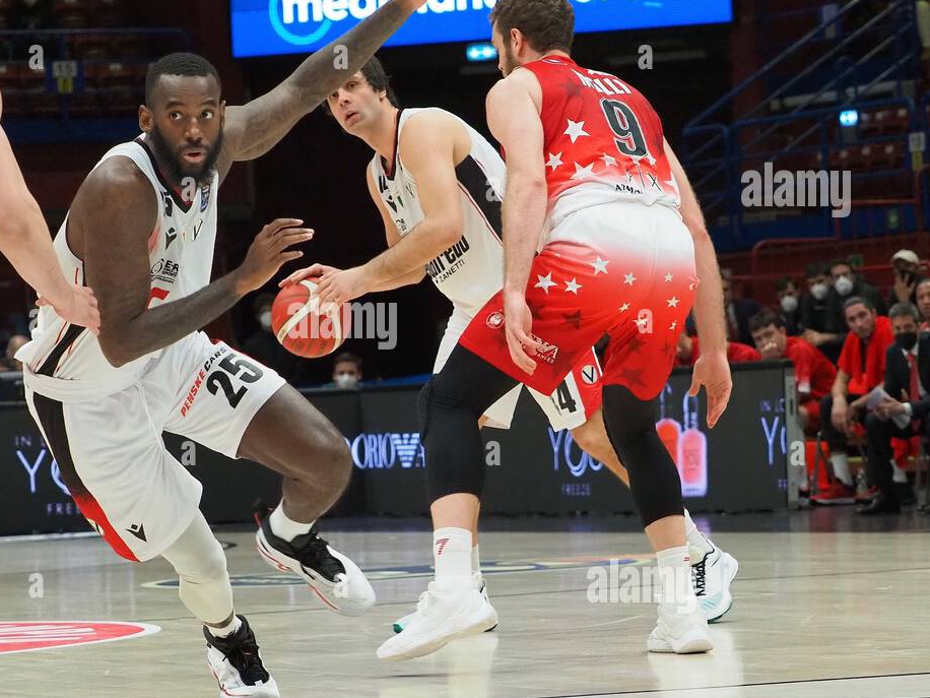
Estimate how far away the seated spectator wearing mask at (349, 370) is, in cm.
1685.2
